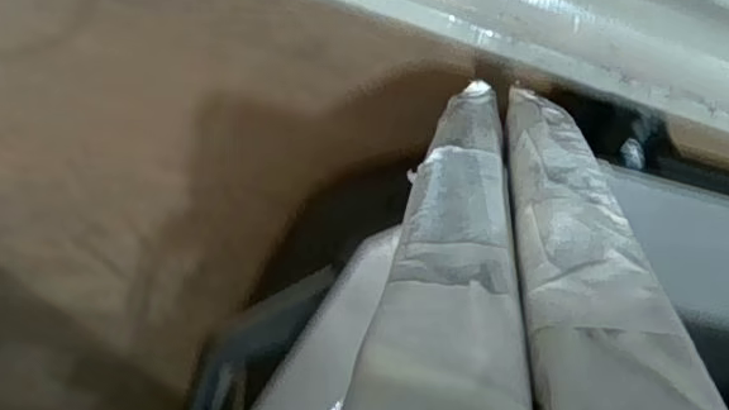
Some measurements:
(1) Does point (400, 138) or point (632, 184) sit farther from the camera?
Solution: Point (400, 138)
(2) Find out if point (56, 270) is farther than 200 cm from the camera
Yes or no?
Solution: No
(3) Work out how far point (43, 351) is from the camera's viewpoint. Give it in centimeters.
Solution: 85.7 cm
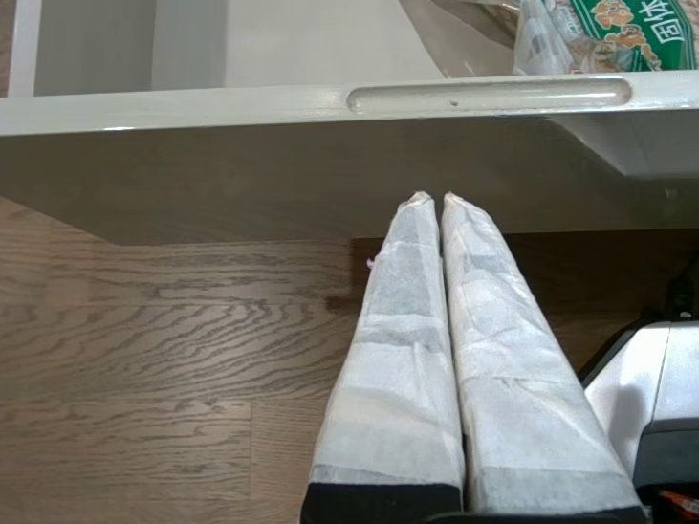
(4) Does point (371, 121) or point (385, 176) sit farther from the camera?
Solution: Point (385, 176)
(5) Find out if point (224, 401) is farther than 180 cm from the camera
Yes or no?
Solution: No
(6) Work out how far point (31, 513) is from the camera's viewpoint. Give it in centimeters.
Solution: 86.8 cm
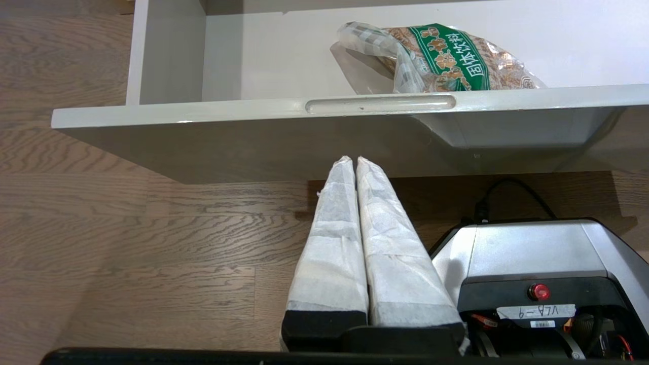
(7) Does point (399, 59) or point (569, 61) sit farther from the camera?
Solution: Point (569, 61)
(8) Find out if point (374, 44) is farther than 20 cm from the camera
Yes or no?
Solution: Yes
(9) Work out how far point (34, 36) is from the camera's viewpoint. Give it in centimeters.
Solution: 103.1 cm
